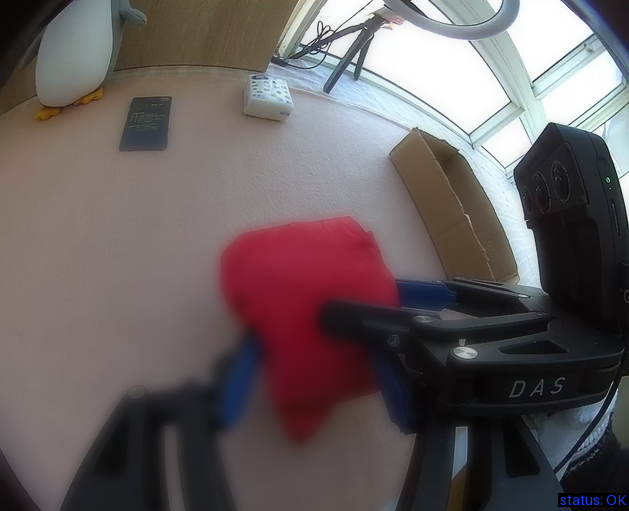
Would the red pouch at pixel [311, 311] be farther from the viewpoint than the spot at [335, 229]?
No
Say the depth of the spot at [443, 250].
0.282 m
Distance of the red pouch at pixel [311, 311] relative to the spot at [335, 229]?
0.048 m
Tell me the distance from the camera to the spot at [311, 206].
0.217 m
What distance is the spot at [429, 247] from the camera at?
0.287 m
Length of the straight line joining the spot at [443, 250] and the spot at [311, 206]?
0.185 m
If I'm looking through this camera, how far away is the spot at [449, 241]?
0.271 m
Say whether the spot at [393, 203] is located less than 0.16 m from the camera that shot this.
No
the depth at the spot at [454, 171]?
0.378 m
